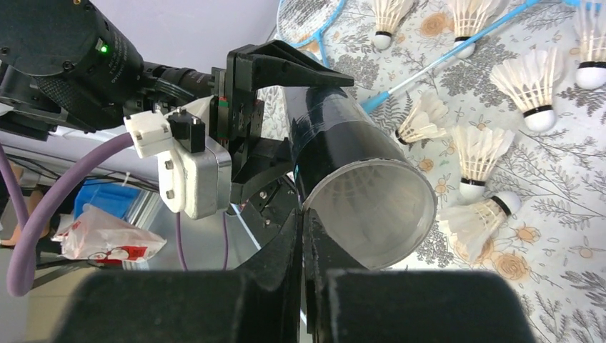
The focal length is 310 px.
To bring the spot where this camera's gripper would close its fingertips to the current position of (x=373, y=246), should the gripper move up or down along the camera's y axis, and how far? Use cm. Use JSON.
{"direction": "down", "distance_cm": 2.1}

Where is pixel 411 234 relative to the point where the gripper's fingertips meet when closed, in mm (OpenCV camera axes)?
(57, 14, 16)

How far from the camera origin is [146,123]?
15.1 centimetres

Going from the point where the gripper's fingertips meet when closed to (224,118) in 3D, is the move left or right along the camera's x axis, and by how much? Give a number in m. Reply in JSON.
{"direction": "left", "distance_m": 0.056}

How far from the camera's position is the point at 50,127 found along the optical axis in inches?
16.83

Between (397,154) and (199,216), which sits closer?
(397,154)

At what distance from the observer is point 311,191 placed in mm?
139

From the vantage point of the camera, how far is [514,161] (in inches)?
13.78

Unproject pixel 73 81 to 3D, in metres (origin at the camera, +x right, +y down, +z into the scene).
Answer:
(-0.136, -0.055, 0.178)

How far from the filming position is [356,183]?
18.3 cm

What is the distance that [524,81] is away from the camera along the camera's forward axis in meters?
0.324

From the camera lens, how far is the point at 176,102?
23.4cm

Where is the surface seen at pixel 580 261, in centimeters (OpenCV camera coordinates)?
(26.4, 8.3, 29.4)

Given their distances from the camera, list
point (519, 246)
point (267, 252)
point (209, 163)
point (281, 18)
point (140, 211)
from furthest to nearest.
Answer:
1. point (140, 211)
2. point (281, 18)
3. point (519, 246)
4. point (209, 163)
5. point (267, 252)

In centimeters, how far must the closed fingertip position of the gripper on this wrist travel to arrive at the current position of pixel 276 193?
44.0

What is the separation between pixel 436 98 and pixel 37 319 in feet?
10.415

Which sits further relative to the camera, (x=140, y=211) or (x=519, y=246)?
(x=140, y=211)

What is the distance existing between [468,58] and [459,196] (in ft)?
0.632

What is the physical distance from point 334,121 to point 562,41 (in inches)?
13.75

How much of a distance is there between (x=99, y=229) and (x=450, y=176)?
2.502 ft

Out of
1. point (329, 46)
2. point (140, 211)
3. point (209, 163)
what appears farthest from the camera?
point (140, 211)

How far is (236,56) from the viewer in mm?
192

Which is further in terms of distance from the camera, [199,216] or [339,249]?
[199,216]

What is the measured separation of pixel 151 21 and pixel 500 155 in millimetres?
717

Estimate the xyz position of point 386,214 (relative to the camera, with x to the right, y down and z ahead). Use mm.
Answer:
(45, 22, 174)

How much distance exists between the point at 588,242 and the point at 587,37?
0.666 ft

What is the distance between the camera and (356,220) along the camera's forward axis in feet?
0.578
